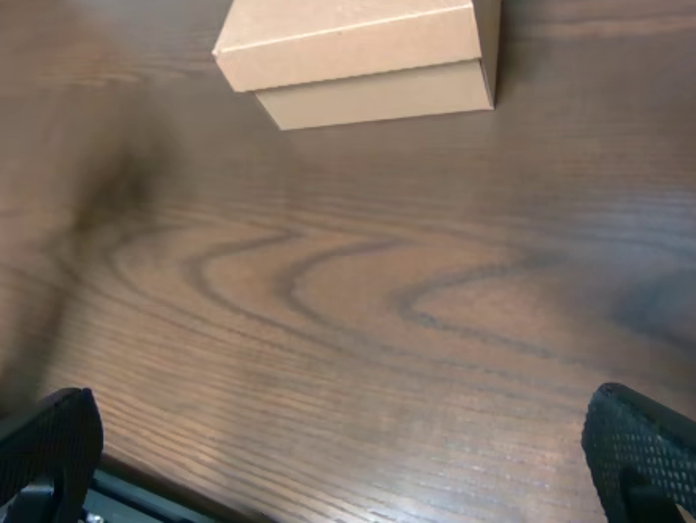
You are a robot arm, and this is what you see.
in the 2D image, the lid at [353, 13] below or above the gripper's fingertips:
Above.
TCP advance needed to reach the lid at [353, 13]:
31 cm.
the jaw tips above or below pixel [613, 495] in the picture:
Above.
